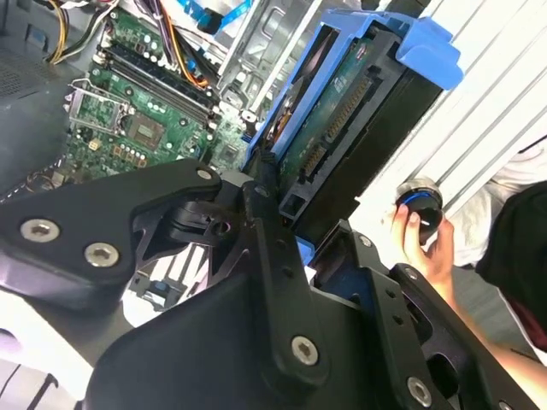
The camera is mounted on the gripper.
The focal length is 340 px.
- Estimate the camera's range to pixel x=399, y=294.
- 9.5 centimetres.
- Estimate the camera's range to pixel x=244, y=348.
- 6.7 centimetres.
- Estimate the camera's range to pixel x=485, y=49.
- 39.6 centimetres.
